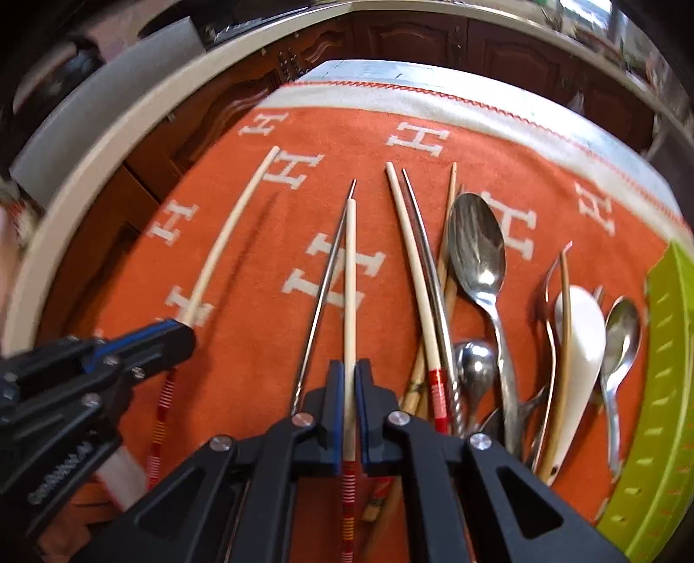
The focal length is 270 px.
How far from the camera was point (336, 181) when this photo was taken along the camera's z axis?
0.606 feet

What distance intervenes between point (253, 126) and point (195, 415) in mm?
293

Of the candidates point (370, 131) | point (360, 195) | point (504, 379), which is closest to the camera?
point (504, 379)

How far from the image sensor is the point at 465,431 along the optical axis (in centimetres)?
10.8

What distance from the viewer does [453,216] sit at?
0.134 metres

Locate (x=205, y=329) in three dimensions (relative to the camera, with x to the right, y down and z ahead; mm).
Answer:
(-93, 20, 154)

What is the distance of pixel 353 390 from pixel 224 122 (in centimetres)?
45.9

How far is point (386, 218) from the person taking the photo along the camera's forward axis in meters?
0.165

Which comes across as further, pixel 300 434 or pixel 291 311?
pixel 291 311

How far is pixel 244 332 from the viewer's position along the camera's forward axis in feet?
0.491

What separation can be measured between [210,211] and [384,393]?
200 millimetres

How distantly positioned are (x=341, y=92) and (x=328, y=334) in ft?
0.947

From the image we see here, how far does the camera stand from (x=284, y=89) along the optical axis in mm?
278

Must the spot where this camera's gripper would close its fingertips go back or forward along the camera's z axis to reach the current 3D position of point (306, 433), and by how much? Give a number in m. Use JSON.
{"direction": "back", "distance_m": 0.055}

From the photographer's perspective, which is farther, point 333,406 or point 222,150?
point 222,150

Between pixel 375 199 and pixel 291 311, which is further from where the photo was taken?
pixel 375 199

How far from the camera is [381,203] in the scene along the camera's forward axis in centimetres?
17.1

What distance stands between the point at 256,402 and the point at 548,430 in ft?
0.517

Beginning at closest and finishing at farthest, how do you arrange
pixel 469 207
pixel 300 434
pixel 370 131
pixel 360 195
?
pixel 300 434 → pixel 469 207 → pixel 360 195 → pixel 370 131

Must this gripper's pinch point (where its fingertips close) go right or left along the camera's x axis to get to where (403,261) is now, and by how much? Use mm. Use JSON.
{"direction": "right", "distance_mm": 31}

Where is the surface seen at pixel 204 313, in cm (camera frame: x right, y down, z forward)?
(-9.6, 1.0, 15.9)

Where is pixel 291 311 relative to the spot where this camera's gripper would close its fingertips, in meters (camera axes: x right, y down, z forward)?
(-0.034, -0.029, 0.021)

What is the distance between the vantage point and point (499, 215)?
0.155 metres

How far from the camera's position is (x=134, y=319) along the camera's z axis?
169 millimetres

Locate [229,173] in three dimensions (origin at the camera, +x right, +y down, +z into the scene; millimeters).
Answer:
(-112, -118, 213)

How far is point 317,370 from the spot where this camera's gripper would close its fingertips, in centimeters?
1.9

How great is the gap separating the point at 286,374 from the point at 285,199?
12.6 cm
